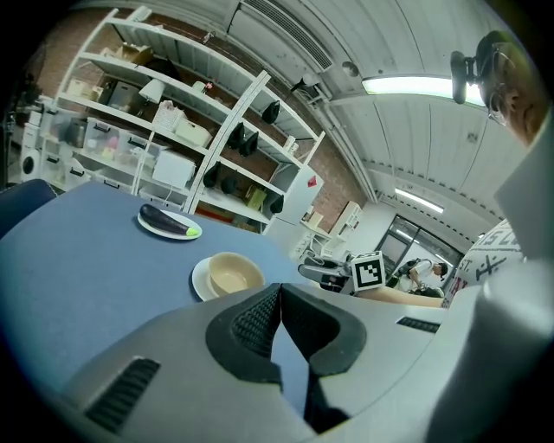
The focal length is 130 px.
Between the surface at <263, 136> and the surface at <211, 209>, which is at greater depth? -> The surface at <211, 209> is the more distant one.
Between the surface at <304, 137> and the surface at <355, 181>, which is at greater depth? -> The surface at <355, 181> is the more distant one.
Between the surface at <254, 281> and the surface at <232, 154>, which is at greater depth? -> The surface at <232, 154> is the more distant one.
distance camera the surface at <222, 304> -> I'd estimate 0.07 meters.
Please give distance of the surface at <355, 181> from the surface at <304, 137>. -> Somewhere around 2.53 meters.
